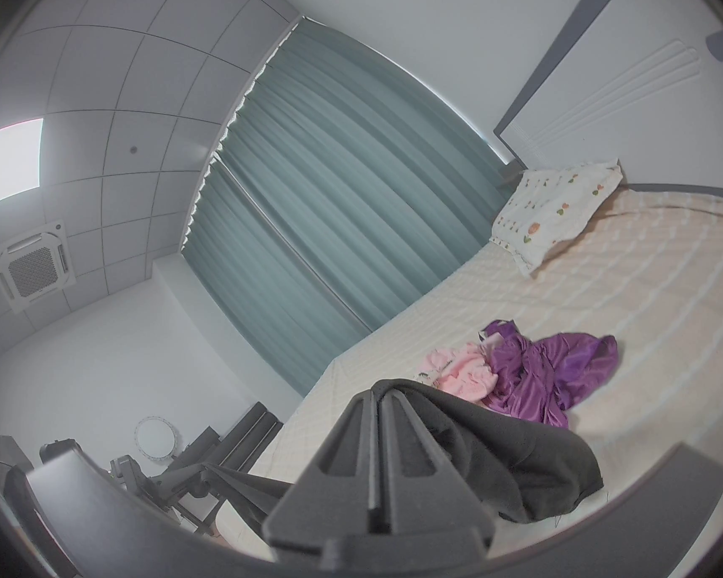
Q: Which of the two, point (392, 154) or point (244, 254), is further from the camera?
A: Point (244, 254)
Q: Which is more close to camera, point (452, 222) or point (468, 350)?
A: Point (468, 350)
Q: Depth to point (208, 295), please.
A: 8.9 feet
Q: Tell me the distance from the viewpoint to point (392, 180).
A: 4.9 feet
Q: Point (398, 237) is how far from the camera?
A: 5.3 feet
